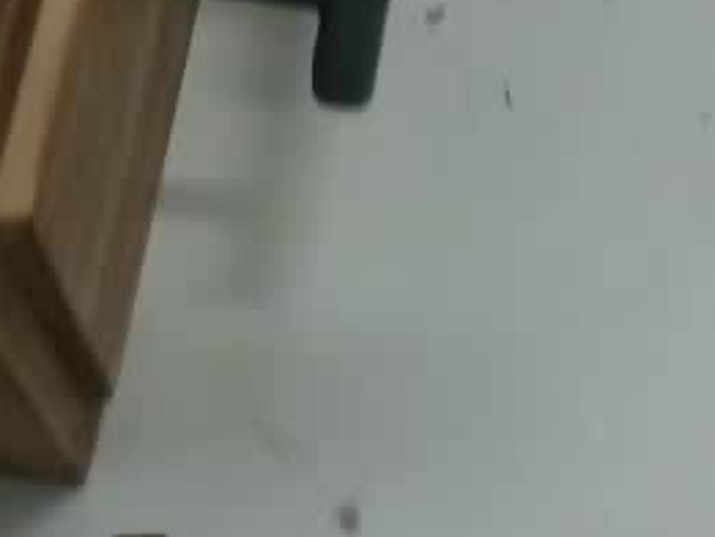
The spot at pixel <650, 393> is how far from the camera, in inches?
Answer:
16.5 in, roughly.
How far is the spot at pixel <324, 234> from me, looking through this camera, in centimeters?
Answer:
Around 44.0 cm.
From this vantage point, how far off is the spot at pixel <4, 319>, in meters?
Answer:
The spot at pixel <4, 319> sits about 0.330 m away.
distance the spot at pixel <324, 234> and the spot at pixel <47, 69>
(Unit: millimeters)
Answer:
Best guess: 135 mm.
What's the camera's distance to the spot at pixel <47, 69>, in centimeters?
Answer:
The spot at pixel <47, 69> sits about 31.8 cm away.
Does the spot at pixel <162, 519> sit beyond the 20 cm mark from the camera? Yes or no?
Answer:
Yes.
